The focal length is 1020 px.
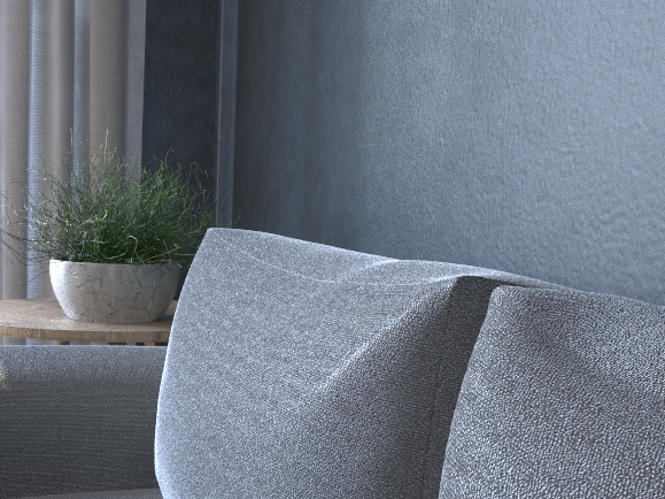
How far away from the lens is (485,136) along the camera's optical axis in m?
1.32

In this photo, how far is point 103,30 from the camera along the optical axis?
2.59 meters

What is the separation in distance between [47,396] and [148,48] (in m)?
1.56

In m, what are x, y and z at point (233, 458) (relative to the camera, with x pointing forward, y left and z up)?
(0.90, 0.09, -0.18)

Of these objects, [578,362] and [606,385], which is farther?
[578,362]

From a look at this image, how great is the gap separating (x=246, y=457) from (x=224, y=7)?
2.19 m

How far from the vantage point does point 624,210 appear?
102 centimetres

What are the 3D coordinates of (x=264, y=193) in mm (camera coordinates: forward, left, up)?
(2403, 158, 129)

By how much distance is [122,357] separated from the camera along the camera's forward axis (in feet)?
5.11

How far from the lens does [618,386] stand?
511 mm

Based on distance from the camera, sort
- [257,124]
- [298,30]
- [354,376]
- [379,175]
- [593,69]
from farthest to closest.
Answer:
[257,124] > [298,30] > [379,175] > [593,69] > [354,376]

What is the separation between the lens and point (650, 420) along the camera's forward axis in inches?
18.3

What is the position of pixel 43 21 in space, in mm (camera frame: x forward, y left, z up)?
(2573, 711, 559)

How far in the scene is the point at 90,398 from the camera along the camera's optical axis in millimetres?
1485

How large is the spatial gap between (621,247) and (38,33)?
193 cm

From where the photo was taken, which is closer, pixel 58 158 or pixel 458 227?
pixel 458 227

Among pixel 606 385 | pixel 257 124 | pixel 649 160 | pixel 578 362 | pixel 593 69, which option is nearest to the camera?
pixel 606 385

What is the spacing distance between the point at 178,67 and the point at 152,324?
1.21m

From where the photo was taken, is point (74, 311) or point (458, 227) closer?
point (458, 227)

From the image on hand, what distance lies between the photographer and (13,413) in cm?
145

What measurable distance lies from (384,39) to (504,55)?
1.43 feet

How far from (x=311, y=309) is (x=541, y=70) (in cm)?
46

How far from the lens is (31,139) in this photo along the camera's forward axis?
8.44 ft
